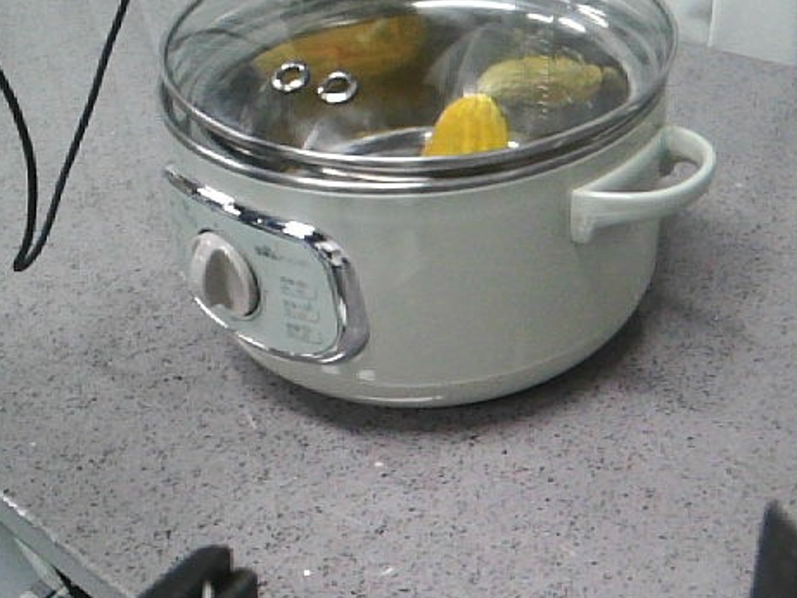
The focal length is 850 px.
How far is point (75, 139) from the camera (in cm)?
62.7
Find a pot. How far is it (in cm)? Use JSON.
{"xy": [420, 197], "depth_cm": 32.2}
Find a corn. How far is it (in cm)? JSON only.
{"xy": [471, 127], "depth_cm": 45.6}
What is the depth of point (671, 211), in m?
0.34
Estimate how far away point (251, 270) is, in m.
0.36
